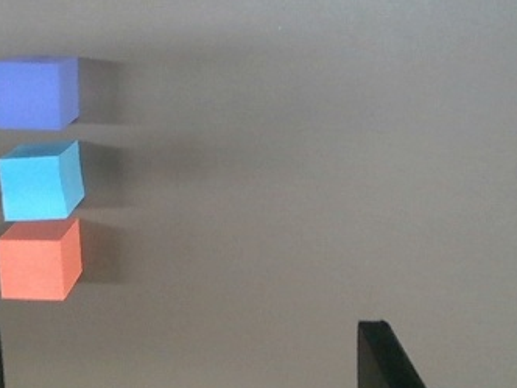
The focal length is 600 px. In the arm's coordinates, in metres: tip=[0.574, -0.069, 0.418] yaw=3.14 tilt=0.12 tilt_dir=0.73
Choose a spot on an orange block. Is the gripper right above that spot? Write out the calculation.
Orange block: pixel (38, 250)
Going straight down, the gripper lands at: (243, 90)
Error right in the picture ≈ -0.191 m
Error up in the picture ≈ -0.141 m
Picture right, in the arm's axes = (cos(yaw), sin(yaw)) = (cos(3.14), sin(3.14)) = (-1.000, 0.002)
Picture up, in the arm's axes = (-sin(yaw), cos(yaw)) = (-0.002, -1.000)
Move = error right × picture right + error up × picture up = -0.191 × (-1.000, 0.002) + (-0.141) × (-0.002, -1.000) = (0.191, 0.141) m
New position = tip + move = (0.574, -0.069) + (0.191, 0.141) = (0.765, 0.072) m
Length of the move = √(0.191² + 0.141²) = 0.237 m
Lined up (within 0.02 m)? 0.237 ≥ 0.02, so no
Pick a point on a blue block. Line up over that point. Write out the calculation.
Blue block: pixel (41, 184)
Going straight down, the gripper lands at: (243, 90)
Error right in the picture ≈ -0.180 m
Error up in the picture ≈ -0.075 m
Picture right, in the arm's axes = (cos(yaw), sin(yaw)) = (cos(3.14), sin(3.14)) = (-1.000, 0.002)
Picture up, in the arm's axes = (-sin(yaw), cos(yaw)) = (-0.002, -1.000)
Move = error right × picture right + error up × picture up = -0.180 × (-1.000, 0.002) + (-0.075) × (-0.002, -1.000) = (0.180, 0.075) m
New position = tip + move = (0.574, -0.069) + (0.180, 0.075) = (0.754, 0.006) m
Length of the move = √(0.180² + 0.075²) = 0.195 m
Lined up to begin with (within 0.02 m)? 0.195 ≥ 0.02, so no
